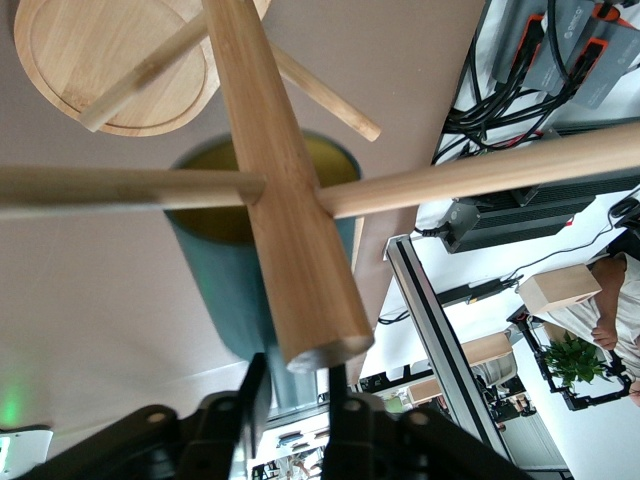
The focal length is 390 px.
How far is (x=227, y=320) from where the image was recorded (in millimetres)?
140

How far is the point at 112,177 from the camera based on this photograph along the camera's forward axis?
8.1 centimetres

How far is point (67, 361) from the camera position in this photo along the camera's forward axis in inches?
28.67

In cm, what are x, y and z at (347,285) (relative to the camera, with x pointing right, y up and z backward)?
(0.6, -1.1, -10.2)

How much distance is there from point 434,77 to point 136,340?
2.244 feet

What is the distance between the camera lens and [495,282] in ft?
3.546

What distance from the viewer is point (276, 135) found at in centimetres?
12.2

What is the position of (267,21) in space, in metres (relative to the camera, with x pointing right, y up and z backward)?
(-0.045, 0.180, -0.311)

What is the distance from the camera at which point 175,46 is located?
18.7 cm

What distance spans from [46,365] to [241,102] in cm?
81.4

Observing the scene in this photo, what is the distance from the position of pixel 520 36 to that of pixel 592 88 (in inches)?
4.49

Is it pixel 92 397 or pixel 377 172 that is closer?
pixel 377 172

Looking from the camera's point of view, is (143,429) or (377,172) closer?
(143,429)

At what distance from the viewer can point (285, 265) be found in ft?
0.337

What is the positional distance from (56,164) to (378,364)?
1418mm

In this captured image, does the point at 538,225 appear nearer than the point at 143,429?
No

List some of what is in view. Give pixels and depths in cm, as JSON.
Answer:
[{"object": "round post", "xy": [280, 200], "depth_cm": 11.0}, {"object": "cup", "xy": [225, 290], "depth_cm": 12.8}]

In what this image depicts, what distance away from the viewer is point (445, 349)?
581 millimetres
